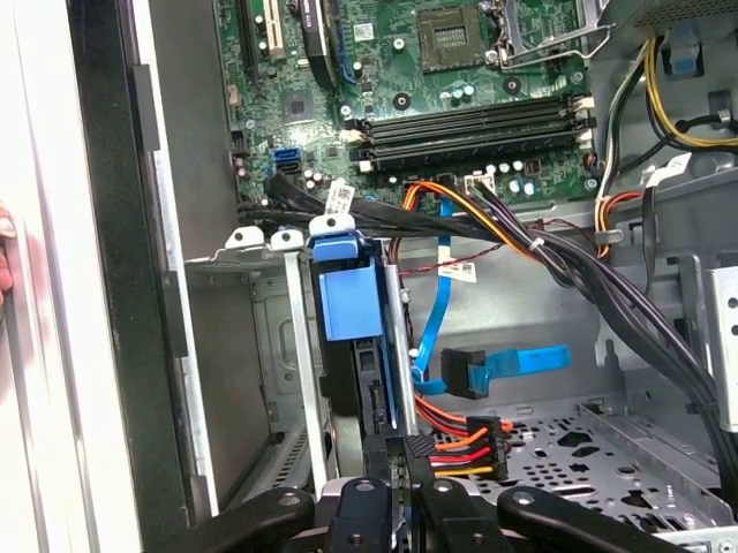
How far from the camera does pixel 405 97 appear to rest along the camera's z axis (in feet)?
1.02

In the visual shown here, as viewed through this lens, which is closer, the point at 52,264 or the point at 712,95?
the point at 712,95

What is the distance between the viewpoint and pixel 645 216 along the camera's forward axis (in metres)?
0.24

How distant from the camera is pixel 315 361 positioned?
0.588ft

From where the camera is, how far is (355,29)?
0.31m

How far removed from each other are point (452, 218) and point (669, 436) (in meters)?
0.18

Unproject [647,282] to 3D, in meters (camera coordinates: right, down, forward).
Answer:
(0.145, 0.001, 0.235)

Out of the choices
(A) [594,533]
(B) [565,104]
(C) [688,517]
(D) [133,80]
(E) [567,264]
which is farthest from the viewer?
(B) [565,104]

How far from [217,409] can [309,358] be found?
0.08 metres

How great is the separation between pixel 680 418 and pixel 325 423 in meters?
0.20

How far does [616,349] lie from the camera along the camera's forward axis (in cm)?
26.6

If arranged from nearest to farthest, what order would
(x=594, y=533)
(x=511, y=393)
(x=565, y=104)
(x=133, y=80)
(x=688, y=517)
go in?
(x=594, y=533) < (x=133, y=80) < (x=688, y=517) < (x=565, y=104) < (x=511, y=393)

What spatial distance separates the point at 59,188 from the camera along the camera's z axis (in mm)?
344

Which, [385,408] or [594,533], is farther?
[385,408]

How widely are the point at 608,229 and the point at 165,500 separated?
27.8 cm

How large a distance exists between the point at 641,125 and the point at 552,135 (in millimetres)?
80

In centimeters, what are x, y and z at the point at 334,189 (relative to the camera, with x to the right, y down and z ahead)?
(-1.6, -4.9, 24.1)

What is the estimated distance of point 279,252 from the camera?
18.3cm

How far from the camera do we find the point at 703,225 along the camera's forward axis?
211mm

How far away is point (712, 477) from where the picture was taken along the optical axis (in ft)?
0.67

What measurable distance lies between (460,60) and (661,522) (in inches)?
11.12

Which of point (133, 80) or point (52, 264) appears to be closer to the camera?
point (133, 80)

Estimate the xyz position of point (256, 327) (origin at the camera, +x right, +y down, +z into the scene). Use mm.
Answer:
(-79, 33, 331)
